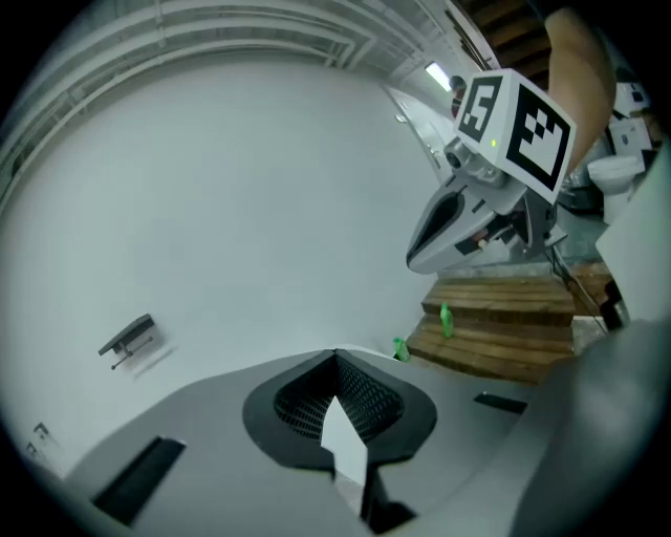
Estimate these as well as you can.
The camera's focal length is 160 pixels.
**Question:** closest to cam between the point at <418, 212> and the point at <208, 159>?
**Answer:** the point at <208, 159>

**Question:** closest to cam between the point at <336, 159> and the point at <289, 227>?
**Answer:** the point at <289, 227>

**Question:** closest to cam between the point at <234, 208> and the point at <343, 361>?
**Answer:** the point at <343, 361>

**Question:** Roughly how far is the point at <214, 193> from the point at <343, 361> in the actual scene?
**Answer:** about 836mm

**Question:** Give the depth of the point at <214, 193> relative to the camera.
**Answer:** about 576mm

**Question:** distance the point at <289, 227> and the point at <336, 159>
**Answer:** about 554mm

